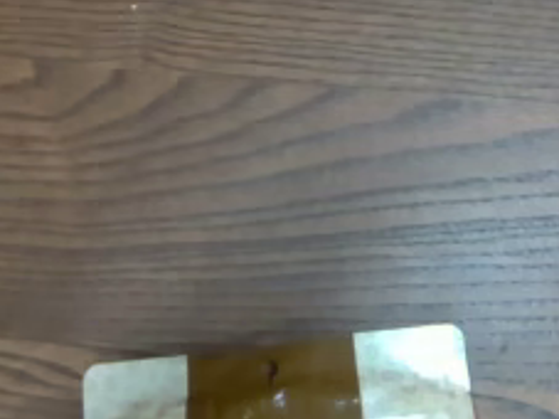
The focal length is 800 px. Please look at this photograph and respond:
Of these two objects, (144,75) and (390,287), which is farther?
(144,75)

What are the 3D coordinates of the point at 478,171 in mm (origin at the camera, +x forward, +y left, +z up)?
(338, -86, 16)

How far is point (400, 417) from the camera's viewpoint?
0.31 metres

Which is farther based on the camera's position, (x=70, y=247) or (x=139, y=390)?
(x=70, y=247)

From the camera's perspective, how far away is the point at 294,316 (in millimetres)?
336

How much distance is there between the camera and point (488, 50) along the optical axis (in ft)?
1.13

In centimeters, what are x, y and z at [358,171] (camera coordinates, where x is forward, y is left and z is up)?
(34.3, -3.4, 1.6)

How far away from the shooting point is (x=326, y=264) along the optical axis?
33.8 centimetres

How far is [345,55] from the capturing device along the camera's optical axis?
351mm

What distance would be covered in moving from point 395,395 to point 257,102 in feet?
0.45

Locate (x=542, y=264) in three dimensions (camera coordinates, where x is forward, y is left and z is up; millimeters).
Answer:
(329, -111, -23)

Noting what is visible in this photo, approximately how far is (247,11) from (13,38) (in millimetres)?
104

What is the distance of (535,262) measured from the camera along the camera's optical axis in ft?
1.08

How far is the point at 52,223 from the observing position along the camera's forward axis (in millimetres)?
352

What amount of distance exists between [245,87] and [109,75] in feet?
0.20

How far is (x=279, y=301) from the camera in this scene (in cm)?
33.7

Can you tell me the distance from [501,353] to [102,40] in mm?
220

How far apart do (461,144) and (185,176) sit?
0.391 ft

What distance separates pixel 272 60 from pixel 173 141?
0.06m

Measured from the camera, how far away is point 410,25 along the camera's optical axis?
351 millimetres
